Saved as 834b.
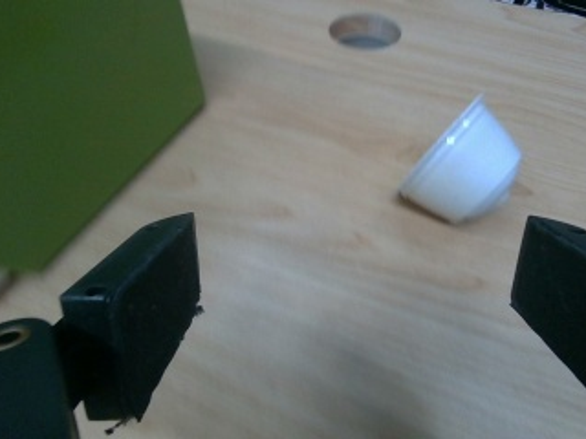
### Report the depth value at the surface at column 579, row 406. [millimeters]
123

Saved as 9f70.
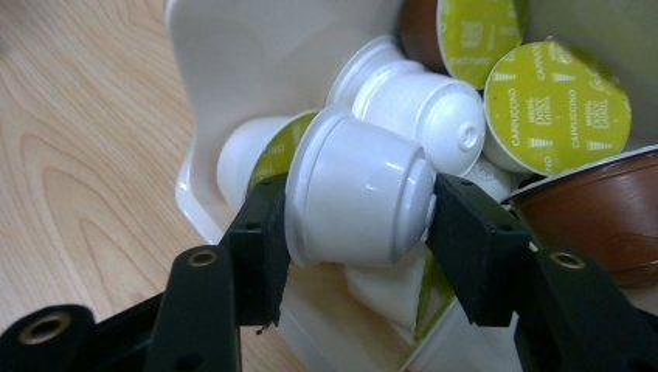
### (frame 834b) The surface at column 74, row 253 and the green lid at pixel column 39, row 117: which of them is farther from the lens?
surface at column 74, row 253

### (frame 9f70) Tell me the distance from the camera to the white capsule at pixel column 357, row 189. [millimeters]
79

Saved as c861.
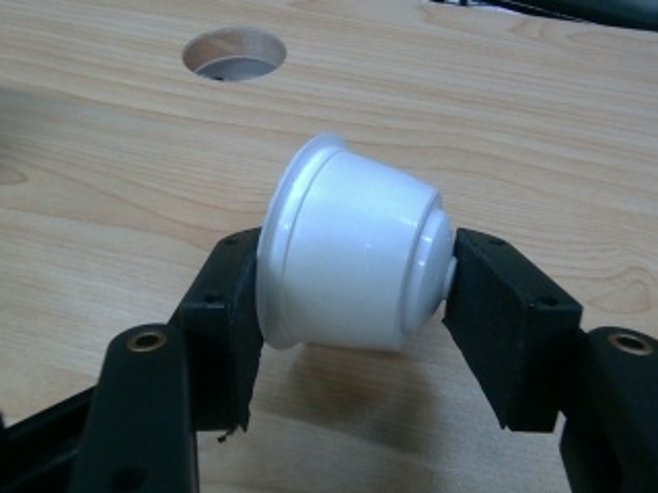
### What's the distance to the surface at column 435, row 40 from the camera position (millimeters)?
231

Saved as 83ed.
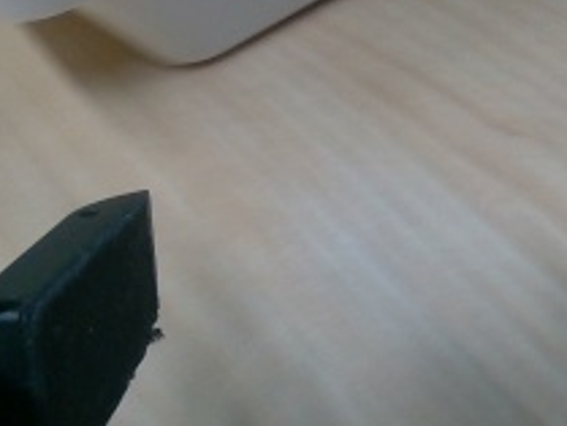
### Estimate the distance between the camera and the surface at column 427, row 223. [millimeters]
145

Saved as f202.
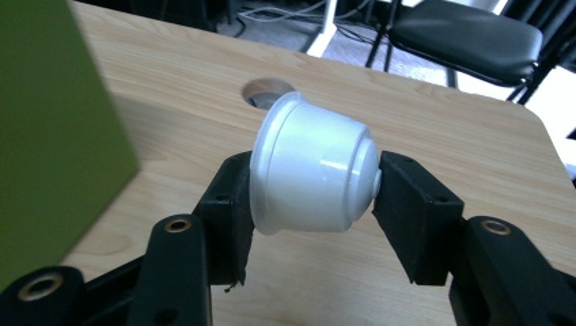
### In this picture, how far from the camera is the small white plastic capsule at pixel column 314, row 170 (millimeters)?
82

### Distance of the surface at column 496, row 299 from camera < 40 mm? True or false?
false

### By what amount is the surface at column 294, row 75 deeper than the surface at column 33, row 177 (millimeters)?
167

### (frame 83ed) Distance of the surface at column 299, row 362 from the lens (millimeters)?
127

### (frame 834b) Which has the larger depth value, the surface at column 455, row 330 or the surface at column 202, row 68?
surface at column 202, row 68

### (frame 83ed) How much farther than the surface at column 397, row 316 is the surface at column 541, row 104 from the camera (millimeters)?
36

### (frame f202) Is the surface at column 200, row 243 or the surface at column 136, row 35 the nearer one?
surface at column 200, row 243

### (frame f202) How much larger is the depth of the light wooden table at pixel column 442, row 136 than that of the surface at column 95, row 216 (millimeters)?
81

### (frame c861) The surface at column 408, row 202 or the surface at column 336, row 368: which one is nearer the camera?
surface at column 408, row 202

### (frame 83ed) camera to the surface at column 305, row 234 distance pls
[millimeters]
146

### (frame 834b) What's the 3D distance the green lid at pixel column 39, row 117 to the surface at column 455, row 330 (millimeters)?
163

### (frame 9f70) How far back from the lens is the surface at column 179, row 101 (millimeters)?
206

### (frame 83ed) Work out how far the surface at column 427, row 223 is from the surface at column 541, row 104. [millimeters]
57

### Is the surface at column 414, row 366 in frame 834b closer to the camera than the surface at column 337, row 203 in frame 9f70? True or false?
false

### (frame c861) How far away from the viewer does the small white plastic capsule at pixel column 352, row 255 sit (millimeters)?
81

